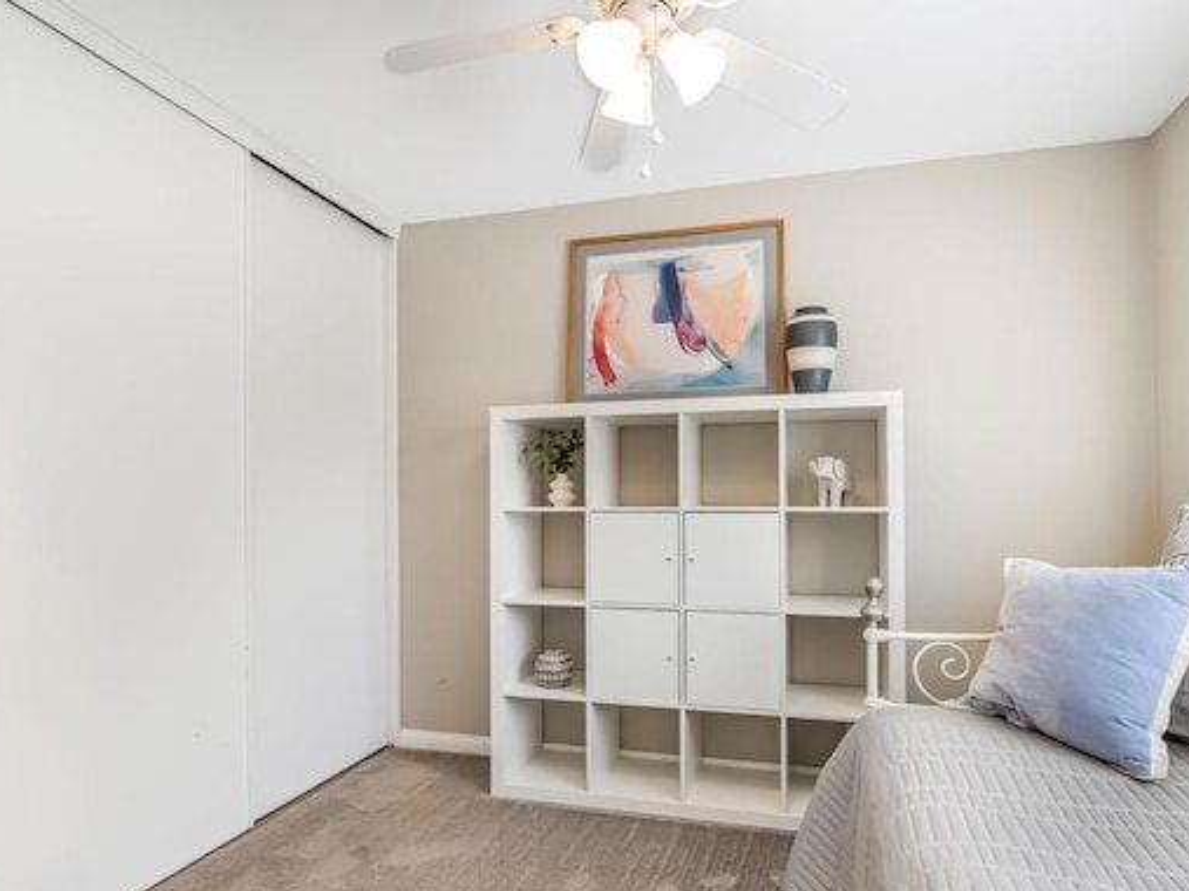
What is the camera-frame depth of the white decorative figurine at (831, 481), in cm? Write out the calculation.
Edges: (828, 456), (828, 506)
Physical size parallel to the image plane ≈ 18.6 cm
Size in the image = 506 - 456 = 50 px
Focal length ≈ 690 px
Depth = focal length · physical size / size in the image = 690 · 18.6 / 50 = 256.7 cm
